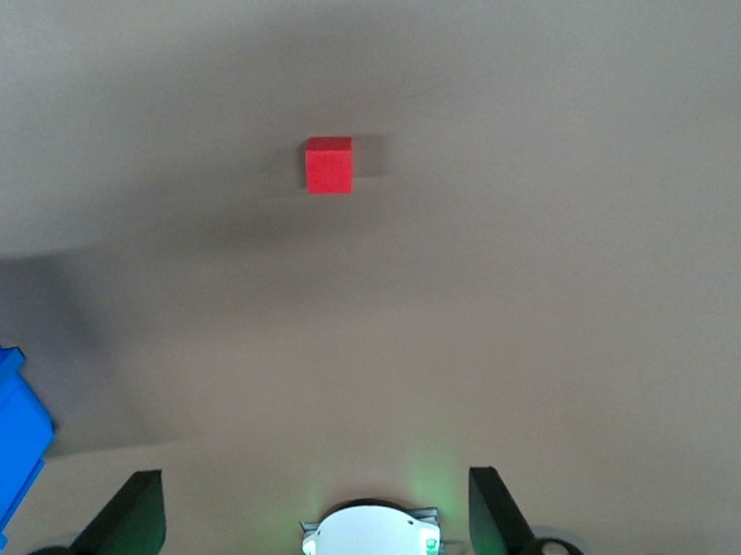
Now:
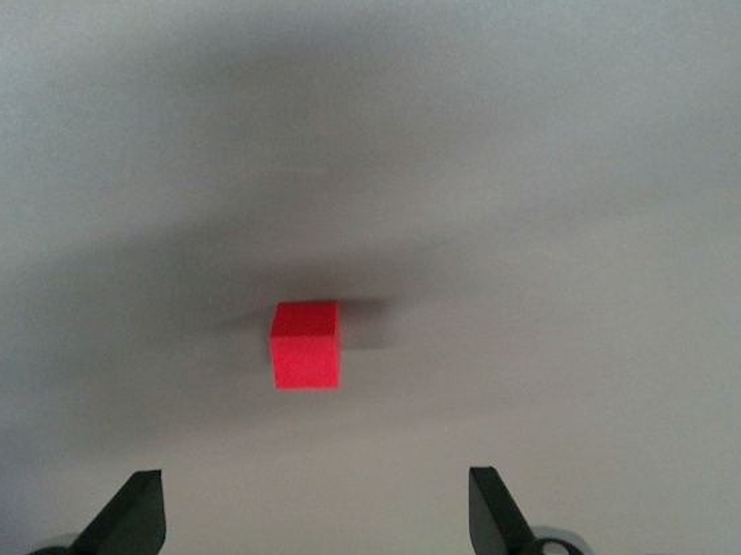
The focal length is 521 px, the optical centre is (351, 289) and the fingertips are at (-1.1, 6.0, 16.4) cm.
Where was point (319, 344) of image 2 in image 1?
[339, 157]
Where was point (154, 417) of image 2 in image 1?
[213, 233]
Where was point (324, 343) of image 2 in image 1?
[343, 156]
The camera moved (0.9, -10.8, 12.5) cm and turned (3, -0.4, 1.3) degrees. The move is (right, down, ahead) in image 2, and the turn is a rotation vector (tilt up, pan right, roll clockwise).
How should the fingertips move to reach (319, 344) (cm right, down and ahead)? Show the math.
In image 1: (339, 157)
Lens distortion: small
Corrected for the turn = (339, 157) rotated by (-3, 0.4, -1.3) degrees = (340, 186)
Disparity in y = 186 - 344 = -158 px
Pixels from centre = 186 - 289 = -103 px
Depth = (focal length * move down - pixels from centre * move ahead) / disparity = (521 * (-10.8) - (-103) * 12.5) / (-158) = (-5626.8 - (-1287.5)) / (-158) = -4339.3 / (-158) = 27.5 cm
Right of the camera = (x - centre x) * depth / focal length = (319 - 351) * 27.5 / 521 = -1.7 cm
Down from the camera = (y - centre y) * depth / focal length = (344 - 289) * 27.5 / 521 = 2.9 cm
Offset = (right, down, depth) - fingertips = (-1.7, 2.9, 27.5) - (-1.1, 6.0, 16.4) = (-0.6, -3.1, 11.1) cm
Between the fingers? no
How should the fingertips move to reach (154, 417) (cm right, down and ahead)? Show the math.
In image 1: (213, 233)
Lens distortion: small
Corrected for the turn = (213, 233) rotated by (-3, 0.4, -1.3) degrees = (217, 264)
Disparity in y = 264 - 417 = -153 px
Pixels from centre = 264 - 289 = -25 px
Depth = (focal length * move down - pixels from centre * move ahead) / disparity = (521 * (-10.8) - (-25) * 12.5) / (-153) = (-5626.8 - (-312.5)) / (-153) = -5314.3 / (-153) = 34.7 cm
Right of the camera ≈ -13.2 cm
Down from the camera ≈ 8.7 cm
Offset = (right, down, depth) - fingertips = (-13.2, 8.7, 34.7) - (-1.1, 6.0, 16.4) = (-12.1, 2.7, 18.3) cm
Between the fingers? no
